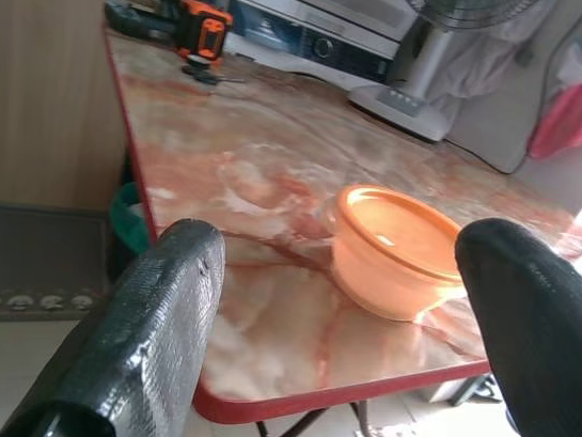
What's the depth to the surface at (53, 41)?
It's 100.4 cm away.

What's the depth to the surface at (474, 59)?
It's 107.1 cm away.

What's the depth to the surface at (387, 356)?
It's 28.0 cm away.

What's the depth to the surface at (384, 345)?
It's 28.8 cm away.

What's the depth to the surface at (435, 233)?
It's 34.9 cm away.

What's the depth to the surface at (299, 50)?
It's 111.6 cm away.

